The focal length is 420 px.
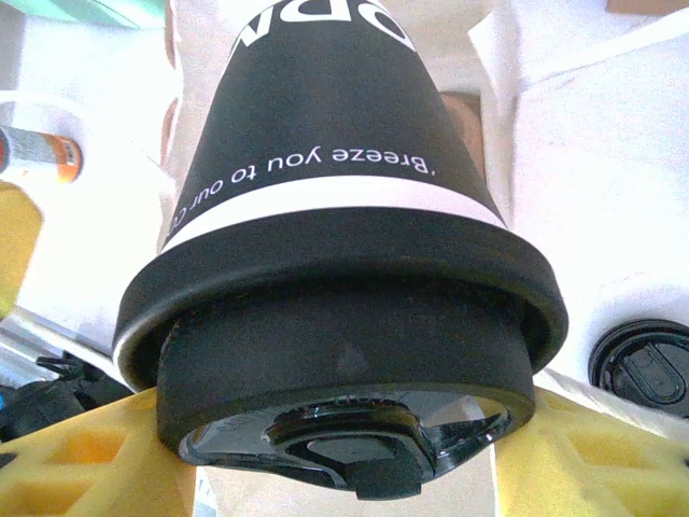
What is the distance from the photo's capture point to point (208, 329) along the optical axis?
0.210ft

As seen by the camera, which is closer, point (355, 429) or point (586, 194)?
point (355, 429)

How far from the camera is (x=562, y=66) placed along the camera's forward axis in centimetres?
34.2

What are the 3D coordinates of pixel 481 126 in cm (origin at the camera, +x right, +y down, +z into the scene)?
(12.0, -11.3, 36.2)

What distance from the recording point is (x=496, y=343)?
0.065 m

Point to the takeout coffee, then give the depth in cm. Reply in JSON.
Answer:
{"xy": [345, 215], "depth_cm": 6.1}

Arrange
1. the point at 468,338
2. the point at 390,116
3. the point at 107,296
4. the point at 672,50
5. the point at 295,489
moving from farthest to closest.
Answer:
the point at 107,296 > the point at 295,489 > the point at 672,50 > the point at 390,116 > the point at 468,338

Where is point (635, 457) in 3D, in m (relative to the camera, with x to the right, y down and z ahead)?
(0.048, 0.032, 0.068)

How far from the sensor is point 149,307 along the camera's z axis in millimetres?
63

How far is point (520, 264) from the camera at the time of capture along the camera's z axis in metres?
0.065

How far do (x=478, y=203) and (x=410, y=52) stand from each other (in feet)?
0.198

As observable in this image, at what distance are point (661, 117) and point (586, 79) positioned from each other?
6.4cm

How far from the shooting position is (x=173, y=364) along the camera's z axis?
0.067 metres

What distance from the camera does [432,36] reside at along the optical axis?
14.48 inches

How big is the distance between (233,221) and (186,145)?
0.338m

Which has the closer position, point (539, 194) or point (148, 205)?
point (539, 194)

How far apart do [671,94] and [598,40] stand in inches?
2.73

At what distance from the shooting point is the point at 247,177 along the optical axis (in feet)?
0.246
